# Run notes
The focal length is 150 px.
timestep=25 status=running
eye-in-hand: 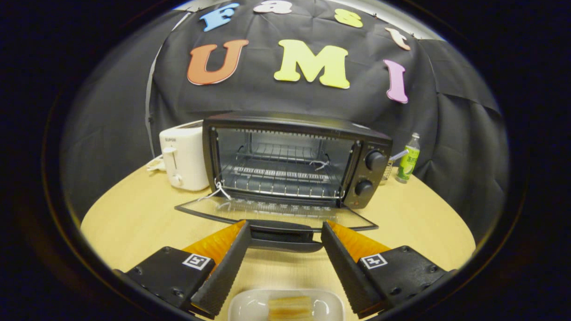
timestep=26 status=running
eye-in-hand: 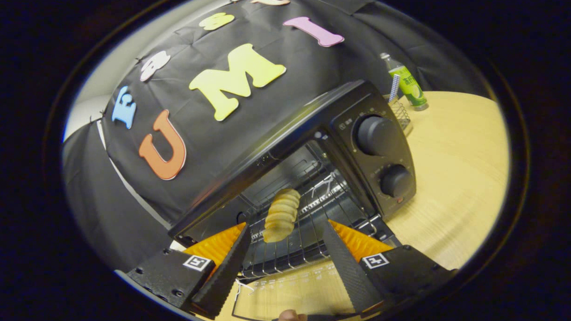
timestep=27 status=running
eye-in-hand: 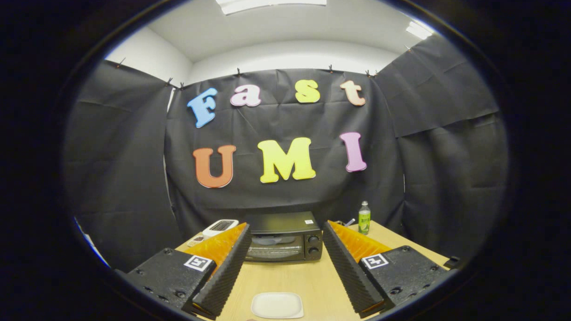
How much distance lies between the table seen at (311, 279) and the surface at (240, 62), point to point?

The distance is about 192.2 centimeters.

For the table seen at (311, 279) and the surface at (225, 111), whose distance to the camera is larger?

Looks like the surface at (225, 111).

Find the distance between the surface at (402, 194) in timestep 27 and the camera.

The surface at (402, 194) in timestep 27 sits about 88.7 centimeters away.

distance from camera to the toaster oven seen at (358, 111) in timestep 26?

Around 10.2 centimeters.

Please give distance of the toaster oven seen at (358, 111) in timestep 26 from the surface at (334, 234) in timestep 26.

Close to 11.5 centimeters.

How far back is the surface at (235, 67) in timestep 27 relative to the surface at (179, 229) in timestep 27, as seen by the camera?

Estimated 37.6 centimeters.

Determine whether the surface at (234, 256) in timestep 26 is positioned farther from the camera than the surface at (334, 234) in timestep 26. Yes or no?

no

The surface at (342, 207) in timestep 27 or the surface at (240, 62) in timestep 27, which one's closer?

Pretty sure it's the surface at (342, 207) in timestep 27.

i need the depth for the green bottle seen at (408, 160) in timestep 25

I'd say 39.6 centimeters.

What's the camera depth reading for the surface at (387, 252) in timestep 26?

Maybe 6.2 centimeters.

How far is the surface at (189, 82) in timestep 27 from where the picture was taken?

Approximately 117.6 centimeters.

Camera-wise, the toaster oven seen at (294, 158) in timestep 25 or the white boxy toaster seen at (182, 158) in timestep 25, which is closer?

The white boxy toaster, by the look of it.

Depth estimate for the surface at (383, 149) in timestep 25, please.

I'd say 21.3 centimeters.

